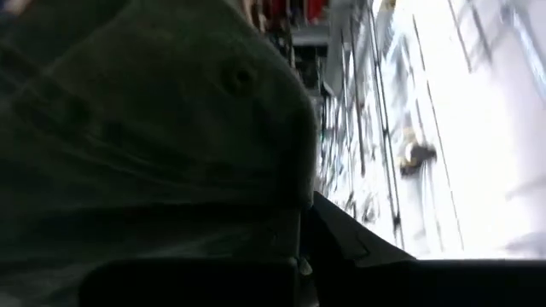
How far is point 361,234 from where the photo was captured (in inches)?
2.75

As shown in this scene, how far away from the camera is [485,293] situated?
36mm

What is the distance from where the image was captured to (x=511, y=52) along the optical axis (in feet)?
8.04

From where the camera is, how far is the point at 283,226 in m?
0.07

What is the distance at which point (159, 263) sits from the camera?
0.04 m

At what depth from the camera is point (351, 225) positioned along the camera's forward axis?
7.5cm
